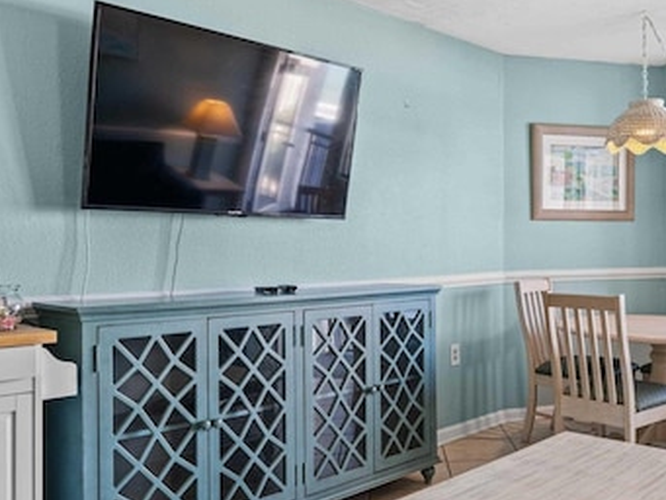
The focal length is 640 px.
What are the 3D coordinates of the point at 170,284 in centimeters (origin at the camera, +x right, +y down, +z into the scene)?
(-64, 14, 264)

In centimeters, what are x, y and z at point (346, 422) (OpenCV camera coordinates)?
(6, 72, 267)

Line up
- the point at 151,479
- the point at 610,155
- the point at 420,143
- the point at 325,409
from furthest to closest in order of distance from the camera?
1. the point at 610,155
2. the point at 420,143
3. the point at 325,409
4. the point at 151,479

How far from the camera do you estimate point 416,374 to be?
116 inches

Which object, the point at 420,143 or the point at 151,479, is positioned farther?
the point at 420,143

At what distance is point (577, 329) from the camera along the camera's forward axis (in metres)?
2.81

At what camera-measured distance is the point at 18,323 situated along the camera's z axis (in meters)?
2.05

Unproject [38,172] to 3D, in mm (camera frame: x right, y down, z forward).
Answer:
(-1020, -267, 2347)

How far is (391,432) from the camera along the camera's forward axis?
9.27 feet

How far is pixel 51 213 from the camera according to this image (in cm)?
237

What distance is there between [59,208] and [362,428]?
1463 mm

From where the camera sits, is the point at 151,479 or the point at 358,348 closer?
the point at 151,479

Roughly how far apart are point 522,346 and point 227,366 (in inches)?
92.4

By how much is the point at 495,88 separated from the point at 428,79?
61 cm

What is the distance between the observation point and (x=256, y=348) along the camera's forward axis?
2.36 meters

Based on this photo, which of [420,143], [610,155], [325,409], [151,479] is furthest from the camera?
[610,155]

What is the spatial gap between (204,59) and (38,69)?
1.85 feet

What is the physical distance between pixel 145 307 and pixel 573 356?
215cm

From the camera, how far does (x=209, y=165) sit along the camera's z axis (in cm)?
258

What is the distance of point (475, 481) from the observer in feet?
5.71

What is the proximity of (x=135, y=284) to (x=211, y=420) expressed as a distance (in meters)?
0.64

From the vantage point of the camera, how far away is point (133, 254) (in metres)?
2.54

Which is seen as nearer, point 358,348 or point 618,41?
point 358,348
